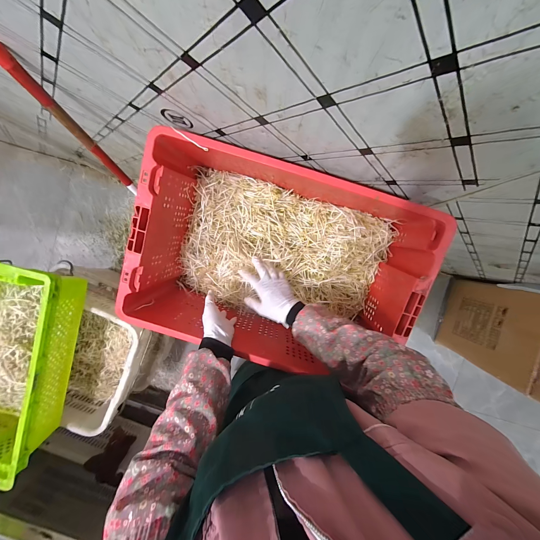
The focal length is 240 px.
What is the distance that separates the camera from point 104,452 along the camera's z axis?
0.964 meters

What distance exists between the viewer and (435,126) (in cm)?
26.5

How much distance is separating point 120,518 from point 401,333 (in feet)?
1.641

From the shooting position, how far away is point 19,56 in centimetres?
38.6

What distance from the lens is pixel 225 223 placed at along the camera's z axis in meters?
0.639

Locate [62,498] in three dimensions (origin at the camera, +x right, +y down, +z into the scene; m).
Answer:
(-1.058, 1.165, 1.221)

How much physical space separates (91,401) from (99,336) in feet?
0.835

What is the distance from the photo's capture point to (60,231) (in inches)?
54.45

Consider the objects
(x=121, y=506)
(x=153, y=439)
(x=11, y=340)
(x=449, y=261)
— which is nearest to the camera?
(x=121, y=506)

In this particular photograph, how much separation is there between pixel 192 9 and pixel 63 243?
5.335 ft

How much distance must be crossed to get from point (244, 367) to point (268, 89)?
0.692 m

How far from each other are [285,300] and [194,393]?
0.247 m

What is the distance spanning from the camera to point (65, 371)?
0.786 m

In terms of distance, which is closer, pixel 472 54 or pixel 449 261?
pixel 472 54

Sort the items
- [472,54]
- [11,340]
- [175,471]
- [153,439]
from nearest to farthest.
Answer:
[472,54]
[175,471]
[153,439]
[11,340]

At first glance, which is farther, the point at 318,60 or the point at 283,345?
the point at 283,345

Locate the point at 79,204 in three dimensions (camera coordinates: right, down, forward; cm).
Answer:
(-108.8, -37.2, 137.1)

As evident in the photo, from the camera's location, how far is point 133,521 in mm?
257

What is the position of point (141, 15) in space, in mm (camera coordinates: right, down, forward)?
(-124, -244, 230)

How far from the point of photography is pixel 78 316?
0.784 m

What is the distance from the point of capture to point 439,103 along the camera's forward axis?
9.16 inches

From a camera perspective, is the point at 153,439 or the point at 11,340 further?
the point at 11,340

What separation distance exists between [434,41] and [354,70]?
0.064 m
